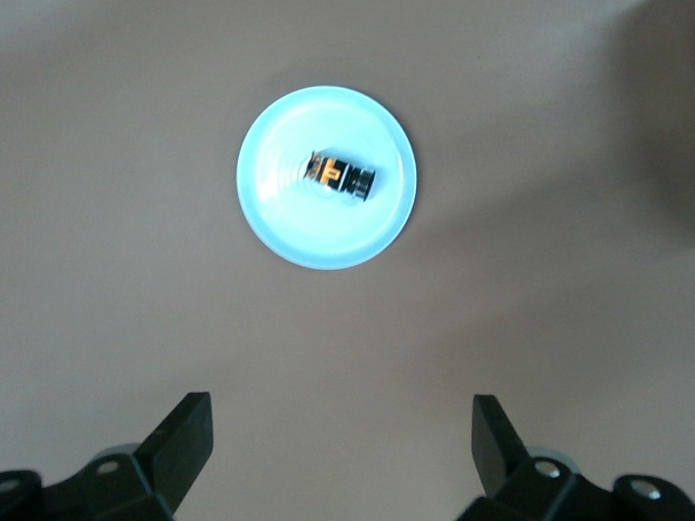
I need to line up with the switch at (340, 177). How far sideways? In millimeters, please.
19 mm to the left
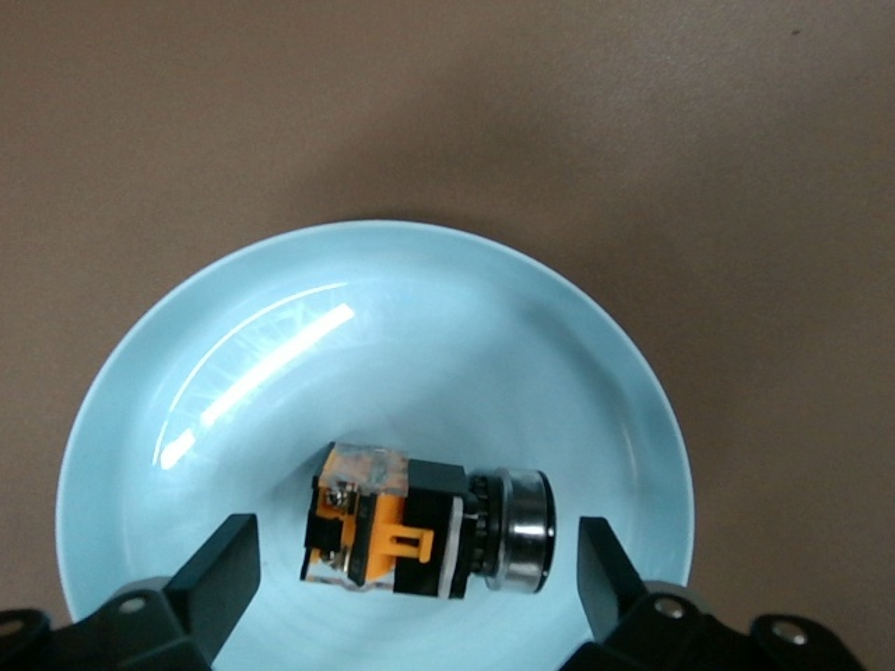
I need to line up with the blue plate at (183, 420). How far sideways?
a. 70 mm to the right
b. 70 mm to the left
b
